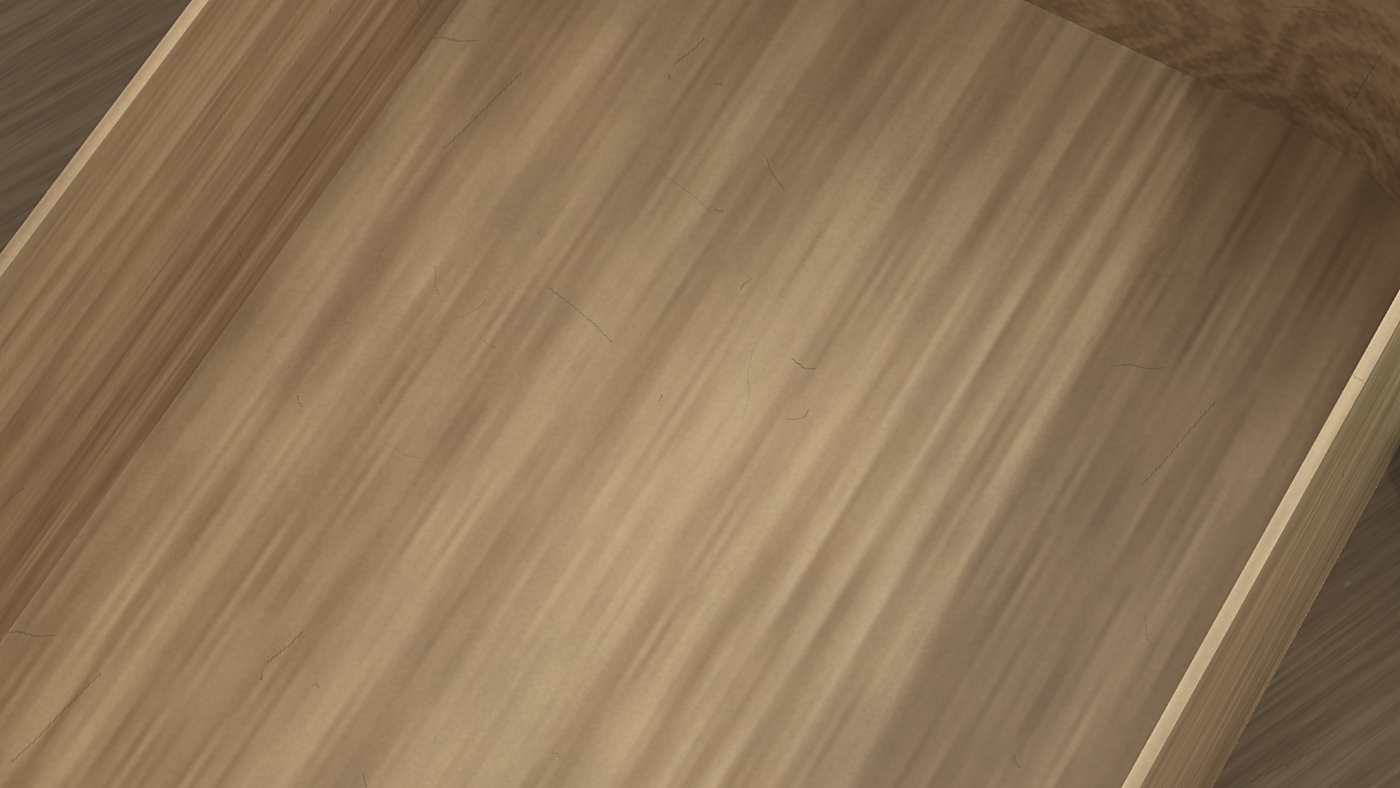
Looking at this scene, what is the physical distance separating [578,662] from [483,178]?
0.090m

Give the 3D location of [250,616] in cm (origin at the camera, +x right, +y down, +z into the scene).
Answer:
(-6.9, 3.4, 67.6)

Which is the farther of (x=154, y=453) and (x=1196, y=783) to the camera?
(x=154, y=453)

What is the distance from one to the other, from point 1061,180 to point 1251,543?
0.073m

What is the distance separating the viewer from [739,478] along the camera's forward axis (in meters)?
0.690

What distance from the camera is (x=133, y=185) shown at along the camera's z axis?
63.9 centimetres

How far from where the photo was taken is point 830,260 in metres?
0.710

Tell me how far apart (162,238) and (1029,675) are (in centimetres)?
14.8

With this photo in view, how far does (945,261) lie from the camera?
0.711 m

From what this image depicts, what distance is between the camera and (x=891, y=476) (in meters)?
0.690

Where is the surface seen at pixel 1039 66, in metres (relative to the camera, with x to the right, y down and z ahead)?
(0.057, -0.055, 0.730)

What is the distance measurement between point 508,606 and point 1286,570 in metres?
0.126

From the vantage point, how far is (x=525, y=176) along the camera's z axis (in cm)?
71.7

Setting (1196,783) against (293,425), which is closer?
(1196,783)

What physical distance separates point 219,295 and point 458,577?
6.0cm

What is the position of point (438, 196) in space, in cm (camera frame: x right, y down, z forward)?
(-4.3, -3.2, 71.5)

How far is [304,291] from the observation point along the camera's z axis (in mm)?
705

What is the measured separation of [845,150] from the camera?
721mm

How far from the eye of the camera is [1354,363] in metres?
0.702

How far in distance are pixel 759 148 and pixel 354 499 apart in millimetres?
92
